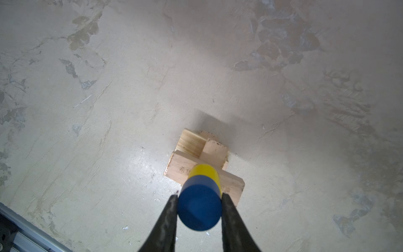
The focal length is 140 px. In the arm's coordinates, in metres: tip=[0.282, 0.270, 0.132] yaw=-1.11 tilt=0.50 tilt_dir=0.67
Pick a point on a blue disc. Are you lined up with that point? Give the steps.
Blue disc: pixel (199, 209)
Going straight down, the gripper lands at: (198, 205)
Error right in the picture ≈ 0.002 m
Error up in the picture ≈ -0.001 m
Picture right, in the arm's axes = (cos(yaw), sin(yaw)) = (cos(-1.11), sin(-1.11)) = (0.445, -0.896)
Picture up, in the arm's axes = (-sin(yaw), cos(yaw)) = (0.896, 0.445)
Move = error right × picture right + error up × picture up = 0.002 × (0.445, -0.896) + (-0.001) × (0.896, 0.445) = (0.000, -0.002) m
Target = tip + move = (0.282, 0.270) + (0.000, -0.002) = (0.282, 0.268) m
Length of the move = √(0.000² + (-0.002)²) = 0.002 m
Lined up (within 0.02 m)? 0.002 < 0.02, so yes
